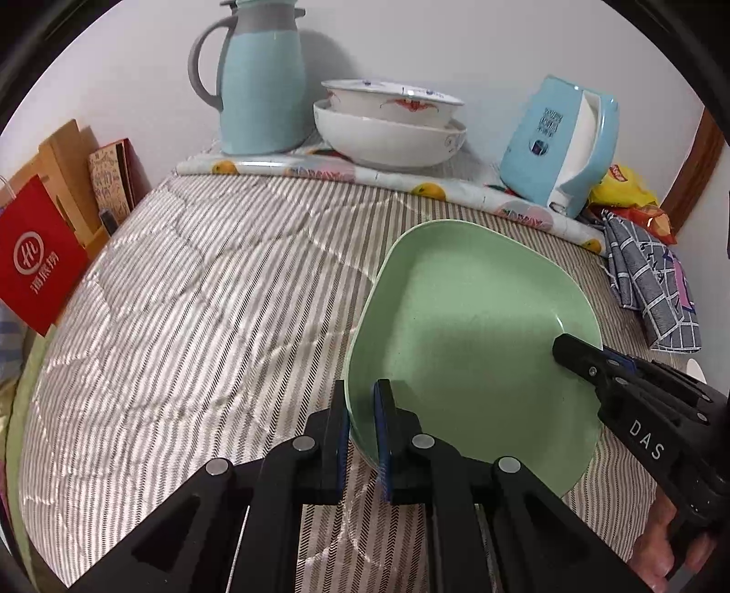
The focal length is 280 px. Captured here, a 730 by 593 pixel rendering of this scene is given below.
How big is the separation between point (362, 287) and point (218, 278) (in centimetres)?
12.0

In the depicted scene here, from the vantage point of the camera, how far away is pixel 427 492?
0.064 meters

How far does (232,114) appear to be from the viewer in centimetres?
26.4

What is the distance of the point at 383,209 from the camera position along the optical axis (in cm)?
27.3

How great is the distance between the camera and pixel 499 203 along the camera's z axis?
0.275m

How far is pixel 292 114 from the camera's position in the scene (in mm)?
296

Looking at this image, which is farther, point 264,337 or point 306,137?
point 306,137

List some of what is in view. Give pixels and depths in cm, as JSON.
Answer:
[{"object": "striped bed cover", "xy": [205, 319], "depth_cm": 18.7}, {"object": "green plate", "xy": [474, 337], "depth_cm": 14.9}, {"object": "bedspread", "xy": [205, 297], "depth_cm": 19.9}]

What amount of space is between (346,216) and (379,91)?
0.138 meters

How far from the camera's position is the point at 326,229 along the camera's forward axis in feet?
0.817

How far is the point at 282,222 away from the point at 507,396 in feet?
0.770

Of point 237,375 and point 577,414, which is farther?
point 237,375

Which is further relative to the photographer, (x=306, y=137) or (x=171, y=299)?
(x=306, y=137)

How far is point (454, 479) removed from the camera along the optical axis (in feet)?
0.198

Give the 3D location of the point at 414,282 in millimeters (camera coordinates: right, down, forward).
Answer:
(30, -19, 153)

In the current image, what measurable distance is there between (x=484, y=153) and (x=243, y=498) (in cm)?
53.4

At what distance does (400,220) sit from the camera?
26.6 centimetres

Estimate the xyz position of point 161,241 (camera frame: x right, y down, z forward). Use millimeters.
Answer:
(-205, -78, 228)
